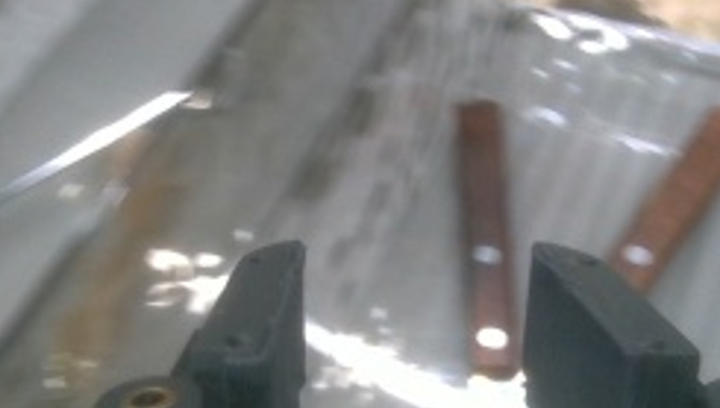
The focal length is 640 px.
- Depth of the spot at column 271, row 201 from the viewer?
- 218 millimeters
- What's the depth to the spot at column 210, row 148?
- 177 millimeters
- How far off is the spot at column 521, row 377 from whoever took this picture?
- 186 millimeters
